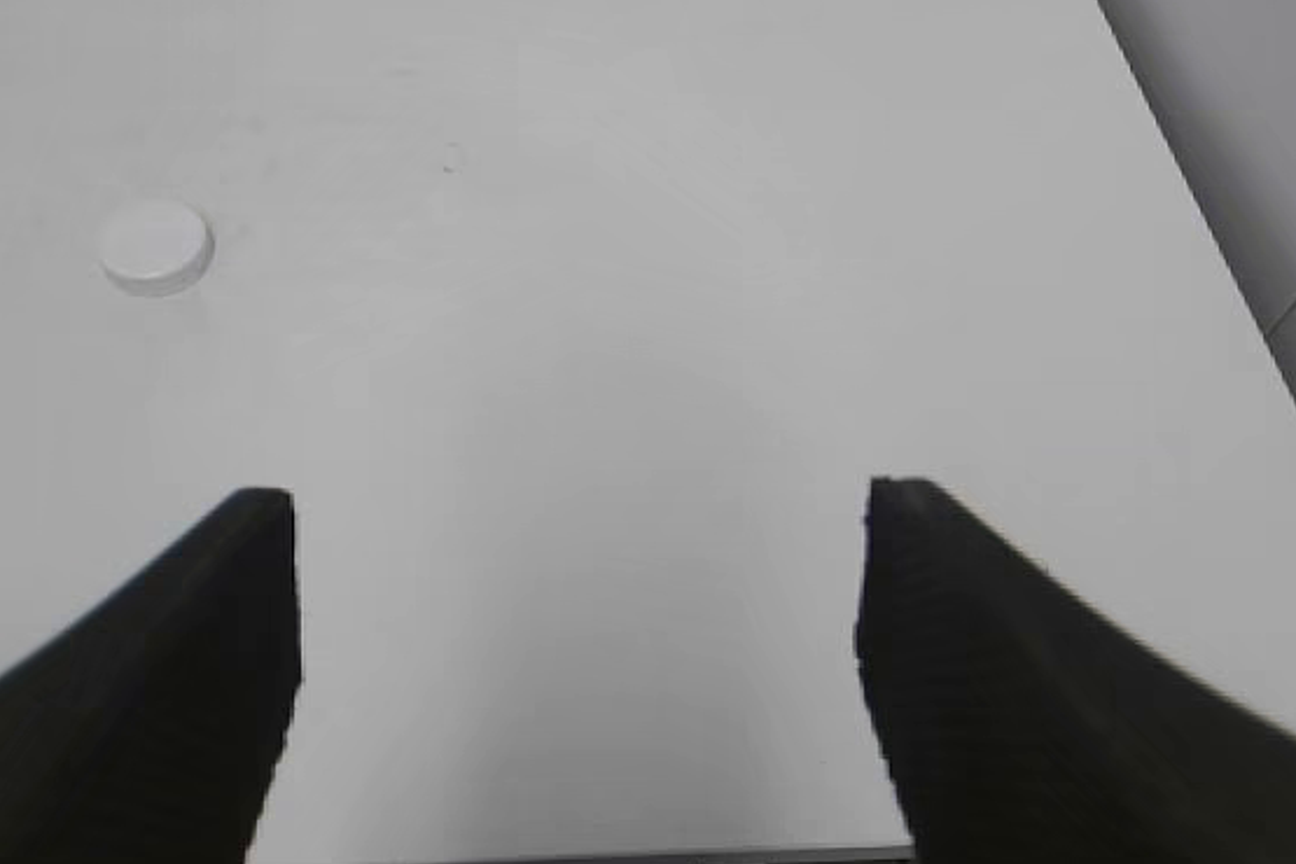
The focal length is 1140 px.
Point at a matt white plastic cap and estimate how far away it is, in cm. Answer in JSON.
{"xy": [155, 241], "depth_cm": 43.6}
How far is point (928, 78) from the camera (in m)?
0.529
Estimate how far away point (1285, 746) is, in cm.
7.3
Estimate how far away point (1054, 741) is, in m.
0.079
